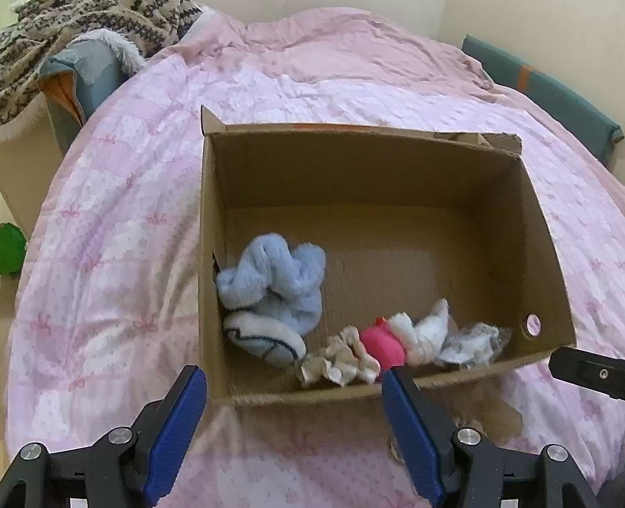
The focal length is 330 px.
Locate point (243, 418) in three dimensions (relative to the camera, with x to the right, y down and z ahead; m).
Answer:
(-0.052, 0.125, 0.225)

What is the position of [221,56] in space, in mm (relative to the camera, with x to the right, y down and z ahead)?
(-273, -625, 870)

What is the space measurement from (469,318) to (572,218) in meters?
0.428

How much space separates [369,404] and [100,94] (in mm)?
593

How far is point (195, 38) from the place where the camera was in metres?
0.740

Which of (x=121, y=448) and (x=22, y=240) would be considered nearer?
(x=121, y=448)

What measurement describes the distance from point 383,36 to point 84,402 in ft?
5.083

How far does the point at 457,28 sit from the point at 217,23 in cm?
132.5

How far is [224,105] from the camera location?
58.2cm

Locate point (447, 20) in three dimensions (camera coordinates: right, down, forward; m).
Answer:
(0.785, -1.353, 1.418)

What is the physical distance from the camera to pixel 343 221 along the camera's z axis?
32.5 cm

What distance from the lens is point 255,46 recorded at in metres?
1.138

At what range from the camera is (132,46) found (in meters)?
0.493

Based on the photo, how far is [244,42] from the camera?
1162 mm

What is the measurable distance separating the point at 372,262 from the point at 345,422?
149 millimetres

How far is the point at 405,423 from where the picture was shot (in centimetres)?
8.9

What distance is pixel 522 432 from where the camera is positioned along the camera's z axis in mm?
222

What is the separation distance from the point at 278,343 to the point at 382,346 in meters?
0.079

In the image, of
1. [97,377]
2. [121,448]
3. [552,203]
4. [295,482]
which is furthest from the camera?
[552,203]

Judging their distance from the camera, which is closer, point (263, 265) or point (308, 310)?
point (263, 265)

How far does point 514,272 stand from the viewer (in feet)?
0.936

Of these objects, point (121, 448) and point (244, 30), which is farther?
point (244, 30)

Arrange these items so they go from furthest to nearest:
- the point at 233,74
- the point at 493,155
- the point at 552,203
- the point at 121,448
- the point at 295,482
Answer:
the point at 233,74, the point at 552,203, the point at 493,155, the point at 295,482, the point at 121,448
